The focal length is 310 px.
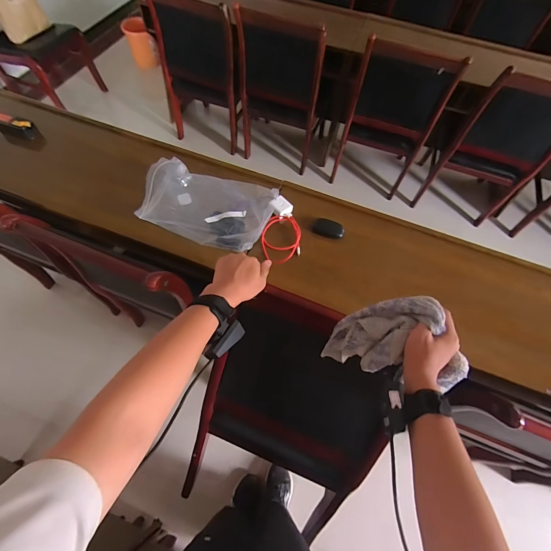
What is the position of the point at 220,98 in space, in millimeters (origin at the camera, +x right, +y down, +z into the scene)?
(-368, -1184, 2053)

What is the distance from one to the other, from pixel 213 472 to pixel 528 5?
9.490 feet

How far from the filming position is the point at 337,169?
1875 millimetres

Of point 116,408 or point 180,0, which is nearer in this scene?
point 116,408

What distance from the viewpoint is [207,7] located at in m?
1.639

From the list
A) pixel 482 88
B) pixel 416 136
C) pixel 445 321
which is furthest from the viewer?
pixel 416 136

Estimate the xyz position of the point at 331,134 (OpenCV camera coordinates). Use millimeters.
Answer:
(340, -859, 1860)

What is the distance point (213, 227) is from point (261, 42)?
1392mm

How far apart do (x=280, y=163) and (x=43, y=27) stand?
1.453 meters

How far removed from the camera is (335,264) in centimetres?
92.4

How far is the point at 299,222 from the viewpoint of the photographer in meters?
0.914

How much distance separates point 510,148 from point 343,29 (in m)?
1.010

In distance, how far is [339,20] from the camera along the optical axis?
1551 millimetres

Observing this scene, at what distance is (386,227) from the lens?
3.243ft

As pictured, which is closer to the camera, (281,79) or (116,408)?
(116,408)

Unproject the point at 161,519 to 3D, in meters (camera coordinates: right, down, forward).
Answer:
(-0.406, 0.870, 1.092)

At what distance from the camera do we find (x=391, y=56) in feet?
5.029

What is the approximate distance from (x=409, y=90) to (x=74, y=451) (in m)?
1.945

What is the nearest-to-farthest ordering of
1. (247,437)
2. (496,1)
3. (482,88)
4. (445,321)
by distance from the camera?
(445,321), (247,437), (482,88), (496,1)

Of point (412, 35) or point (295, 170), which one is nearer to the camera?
point (412, 35)

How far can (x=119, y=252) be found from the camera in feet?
3.934

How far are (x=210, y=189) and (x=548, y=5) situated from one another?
89.33 inches

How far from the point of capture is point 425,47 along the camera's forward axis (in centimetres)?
144.0
